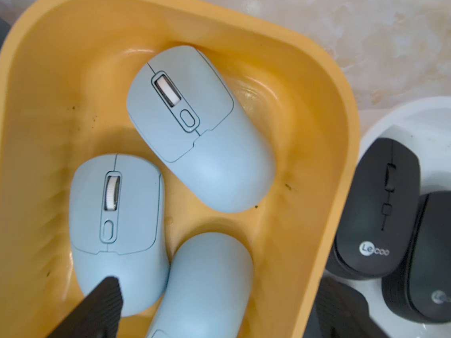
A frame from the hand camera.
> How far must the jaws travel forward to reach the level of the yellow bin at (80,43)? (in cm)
about 9.1 cm
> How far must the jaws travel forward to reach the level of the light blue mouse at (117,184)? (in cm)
about 7.0 cm
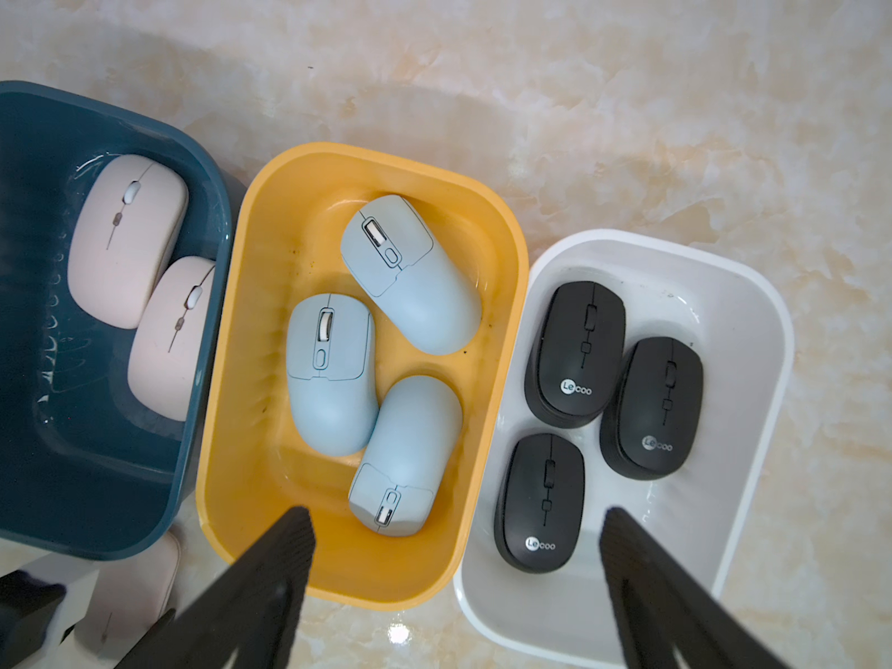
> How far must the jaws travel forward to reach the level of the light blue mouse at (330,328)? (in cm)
about 15.4 cm
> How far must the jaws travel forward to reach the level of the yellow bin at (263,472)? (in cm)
about 13.7 cm
